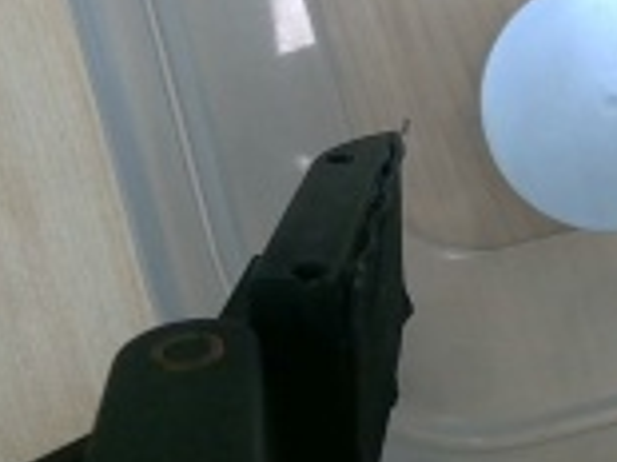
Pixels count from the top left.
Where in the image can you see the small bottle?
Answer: not in the image
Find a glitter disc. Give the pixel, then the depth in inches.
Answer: can't see any glitter disc
